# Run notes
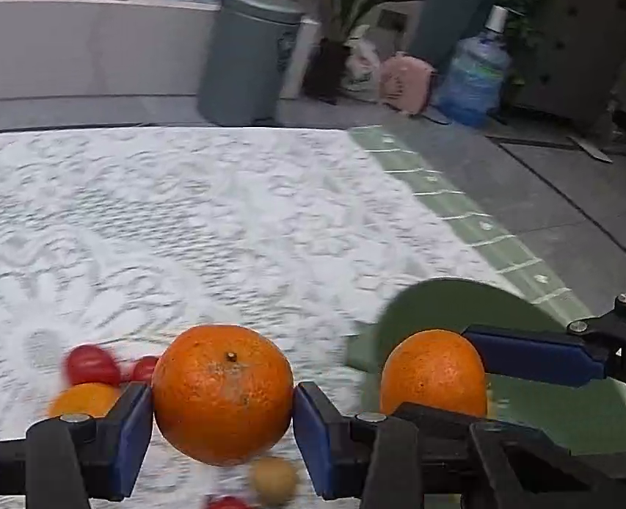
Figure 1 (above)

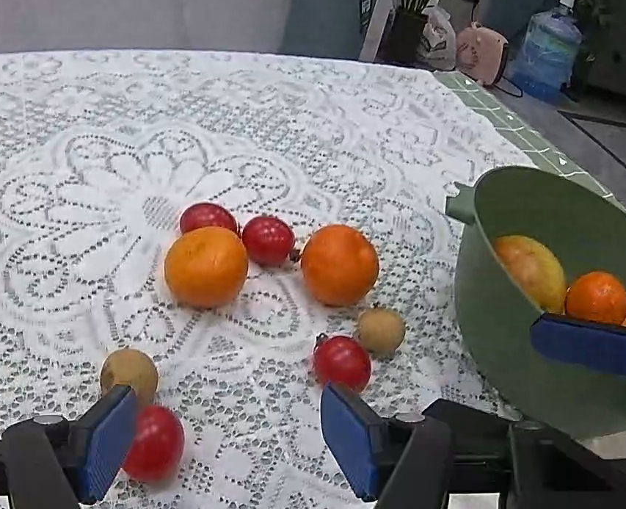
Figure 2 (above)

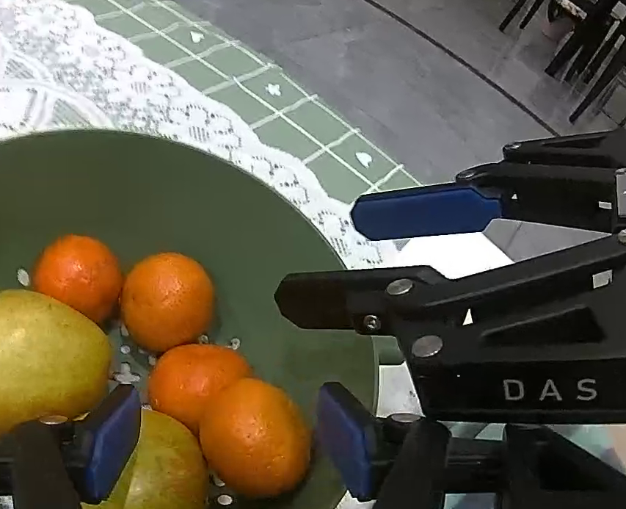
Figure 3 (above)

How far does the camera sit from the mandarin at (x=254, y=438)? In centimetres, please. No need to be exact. 18
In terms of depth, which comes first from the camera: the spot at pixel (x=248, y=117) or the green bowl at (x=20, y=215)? green bowl at (x=20, y=215)
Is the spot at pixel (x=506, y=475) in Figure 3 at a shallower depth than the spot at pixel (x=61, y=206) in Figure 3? Yes.
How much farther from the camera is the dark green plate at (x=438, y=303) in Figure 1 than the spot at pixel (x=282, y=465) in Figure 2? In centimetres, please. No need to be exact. 12
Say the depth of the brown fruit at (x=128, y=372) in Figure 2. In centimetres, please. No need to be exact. 23
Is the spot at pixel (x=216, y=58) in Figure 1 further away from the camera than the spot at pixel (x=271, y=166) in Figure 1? Yes.
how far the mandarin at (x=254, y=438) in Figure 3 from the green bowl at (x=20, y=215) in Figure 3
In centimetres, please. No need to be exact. 14
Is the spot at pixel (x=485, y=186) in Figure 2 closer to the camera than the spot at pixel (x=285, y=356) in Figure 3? No.
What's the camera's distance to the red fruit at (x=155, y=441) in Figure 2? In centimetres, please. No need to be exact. 20
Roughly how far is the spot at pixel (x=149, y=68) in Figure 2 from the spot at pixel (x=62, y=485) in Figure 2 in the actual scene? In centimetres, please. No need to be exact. 52
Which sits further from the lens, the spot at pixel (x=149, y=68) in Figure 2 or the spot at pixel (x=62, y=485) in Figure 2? spot at pixel (x=149, y=68) in Figure 2
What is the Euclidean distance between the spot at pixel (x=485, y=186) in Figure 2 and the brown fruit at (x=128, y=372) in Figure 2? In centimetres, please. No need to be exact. 24
